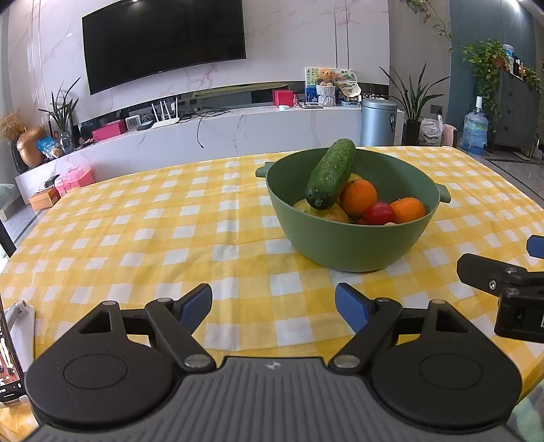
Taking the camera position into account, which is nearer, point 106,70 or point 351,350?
point 351,350

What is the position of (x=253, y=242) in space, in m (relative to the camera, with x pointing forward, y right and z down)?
(0.307, -0.024, 0.018)

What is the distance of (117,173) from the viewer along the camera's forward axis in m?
1.581

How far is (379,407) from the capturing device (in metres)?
0.042

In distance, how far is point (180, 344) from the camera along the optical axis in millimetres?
68

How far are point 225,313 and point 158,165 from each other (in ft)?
5.446

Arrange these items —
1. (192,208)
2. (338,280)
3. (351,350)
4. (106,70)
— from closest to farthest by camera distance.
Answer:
(351,350) → (338,280) → (192,208) → (106,70)

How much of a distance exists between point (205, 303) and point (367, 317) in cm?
8.4

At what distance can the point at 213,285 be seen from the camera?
25.2cm

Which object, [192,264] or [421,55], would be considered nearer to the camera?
[192,264]

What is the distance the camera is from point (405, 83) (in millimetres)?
1738

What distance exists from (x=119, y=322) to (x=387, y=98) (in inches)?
91.39

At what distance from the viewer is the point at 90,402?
0.035 meters

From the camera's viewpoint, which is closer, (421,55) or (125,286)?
(125,286)

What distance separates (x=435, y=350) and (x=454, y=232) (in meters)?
0.318

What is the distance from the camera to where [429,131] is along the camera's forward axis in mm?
1768

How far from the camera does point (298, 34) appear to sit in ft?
4.769

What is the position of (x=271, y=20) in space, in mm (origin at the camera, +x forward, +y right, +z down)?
(1366, -13, -1472)

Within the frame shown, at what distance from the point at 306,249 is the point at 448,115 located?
105.57 inches

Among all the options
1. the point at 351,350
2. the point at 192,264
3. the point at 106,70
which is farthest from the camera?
the point at 106,70

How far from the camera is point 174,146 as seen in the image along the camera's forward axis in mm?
1562

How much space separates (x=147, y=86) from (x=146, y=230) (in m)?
1.723

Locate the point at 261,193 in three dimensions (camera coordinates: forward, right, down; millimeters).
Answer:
(406, -18, -55)
